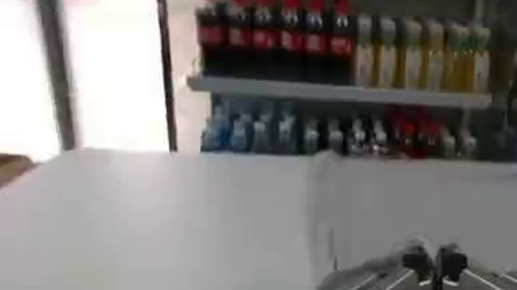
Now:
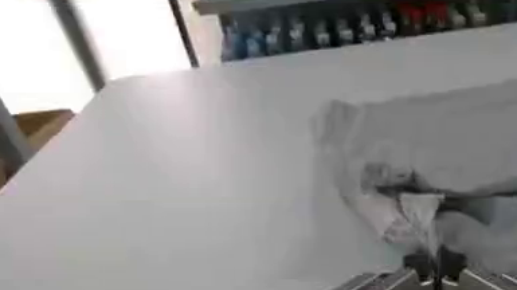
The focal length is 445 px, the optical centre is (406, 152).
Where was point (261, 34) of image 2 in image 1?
[250, 118]
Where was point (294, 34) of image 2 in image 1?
[284, 126]
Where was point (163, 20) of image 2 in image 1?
[154, 87]
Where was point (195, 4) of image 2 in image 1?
[189, 80]
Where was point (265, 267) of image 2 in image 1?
out of view
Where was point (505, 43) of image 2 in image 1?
[503, 184]
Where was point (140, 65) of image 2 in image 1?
[117, 125]
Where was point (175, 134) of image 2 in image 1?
[115, 231]
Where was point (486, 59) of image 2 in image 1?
[483, 199]
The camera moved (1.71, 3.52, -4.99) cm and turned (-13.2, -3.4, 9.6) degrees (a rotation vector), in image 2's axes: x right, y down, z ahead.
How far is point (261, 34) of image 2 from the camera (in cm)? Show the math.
Same point in image 1: (250, 118)
Lens distortion: small
Corrected for the turn = (250, 118) rotated by (13.2, 3.4, -9.6) degrees = (262, 39)
Disparity in y = 39 − 34 = 5 px, too small to triangulate
Depth ≈ 144.2 cm
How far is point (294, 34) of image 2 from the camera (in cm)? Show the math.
Same point in image 1: (284, 126)
Lens distortion: small
Corrected for the turn = (284, 126) rotated by (13.2, 3.4, -9.6) degrees = (297, 41)
Disparity in y = 41 − 34 = 7 px, too small to triangulate
Depth ≈ 135.6 cm
